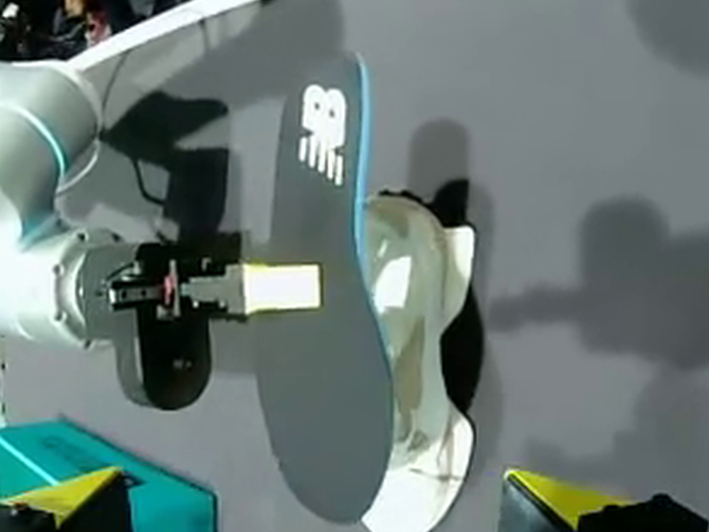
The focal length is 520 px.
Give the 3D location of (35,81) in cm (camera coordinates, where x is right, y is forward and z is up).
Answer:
(-27.3, 36.2, 16.4)

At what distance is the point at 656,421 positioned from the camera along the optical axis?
0.345 metres

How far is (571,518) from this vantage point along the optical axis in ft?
0.245

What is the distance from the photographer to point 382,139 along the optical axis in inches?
18.98

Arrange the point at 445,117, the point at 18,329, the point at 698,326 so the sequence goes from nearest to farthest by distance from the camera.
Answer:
the point at 698,326 → the point at 18,329 → the point at 445,117

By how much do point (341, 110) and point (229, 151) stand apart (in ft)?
1.125

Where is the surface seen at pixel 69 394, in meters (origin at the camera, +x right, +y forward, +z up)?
(-0.457, 0.717, -0.202)

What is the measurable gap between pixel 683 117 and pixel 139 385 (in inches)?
18.01

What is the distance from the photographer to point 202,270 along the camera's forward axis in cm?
30.8

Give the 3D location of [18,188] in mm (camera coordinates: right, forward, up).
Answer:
(-263, 340, 65)

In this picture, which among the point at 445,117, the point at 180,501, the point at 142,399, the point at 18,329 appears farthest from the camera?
the point at 180,501

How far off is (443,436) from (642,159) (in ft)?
0.908

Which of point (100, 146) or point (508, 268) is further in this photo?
point (100, 146)

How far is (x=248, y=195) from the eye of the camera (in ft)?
1.827

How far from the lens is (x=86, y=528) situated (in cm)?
7.5

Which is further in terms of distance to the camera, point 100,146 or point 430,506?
point 100,146

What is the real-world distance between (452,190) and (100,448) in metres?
0.582

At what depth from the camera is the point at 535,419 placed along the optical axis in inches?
15.50

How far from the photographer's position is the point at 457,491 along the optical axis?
1.325ft

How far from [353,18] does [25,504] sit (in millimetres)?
542

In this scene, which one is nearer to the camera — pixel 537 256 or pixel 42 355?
pixel 537 256

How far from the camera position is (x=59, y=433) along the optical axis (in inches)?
26.02
